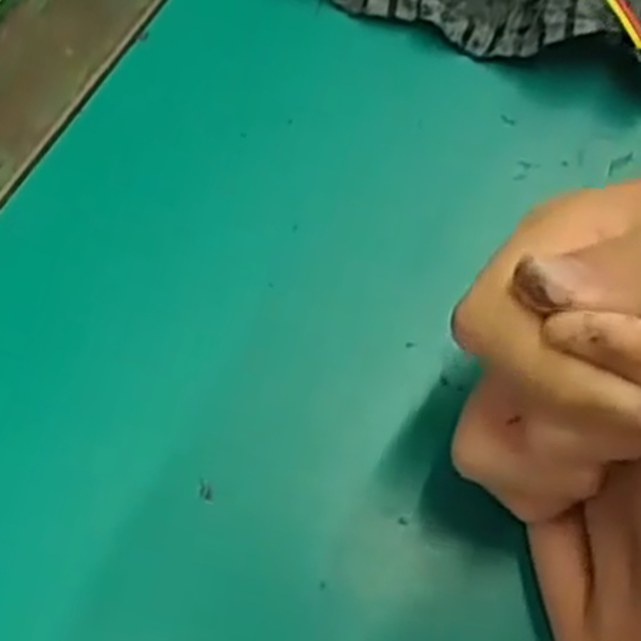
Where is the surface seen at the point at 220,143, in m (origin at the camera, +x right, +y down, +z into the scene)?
(-0.036, -0.064, 0.362)

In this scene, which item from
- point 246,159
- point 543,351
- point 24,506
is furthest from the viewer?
point 246,159

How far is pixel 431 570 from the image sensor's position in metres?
0.317

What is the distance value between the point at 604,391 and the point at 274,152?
169 millimetres

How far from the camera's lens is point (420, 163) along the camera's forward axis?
1.197 ft

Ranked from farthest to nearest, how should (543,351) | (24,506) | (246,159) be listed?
(246,159) → (24,506) → (543,351)

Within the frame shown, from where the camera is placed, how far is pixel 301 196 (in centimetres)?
35.5

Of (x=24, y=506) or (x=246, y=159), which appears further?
(x=246, y=159)

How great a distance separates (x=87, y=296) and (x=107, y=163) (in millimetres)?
50

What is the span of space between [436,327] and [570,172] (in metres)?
0.078

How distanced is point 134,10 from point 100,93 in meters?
0.042

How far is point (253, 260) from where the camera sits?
0.347 metres

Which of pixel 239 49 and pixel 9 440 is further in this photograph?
pixel 239 49

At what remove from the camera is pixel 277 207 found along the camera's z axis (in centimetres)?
35.4

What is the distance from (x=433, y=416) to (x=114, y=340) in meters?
0.105

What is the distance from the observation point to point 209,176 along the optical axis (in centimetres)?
35.7

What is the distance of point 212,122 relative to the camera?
0.365 metres

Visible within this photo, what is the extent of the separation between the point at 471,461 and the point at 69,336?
13.7 cm

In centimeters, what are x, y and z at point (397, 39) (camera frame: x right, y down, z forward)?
(2.9, -10.7, 38.1)

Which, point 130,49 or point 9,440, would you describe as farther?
point 130,49

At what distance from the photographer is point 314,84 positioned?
0.374 m

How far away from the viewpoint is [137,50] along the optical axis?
1.218 ft

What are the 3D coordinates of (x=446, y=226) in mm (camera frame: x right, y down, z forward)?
(44, -33, 355)
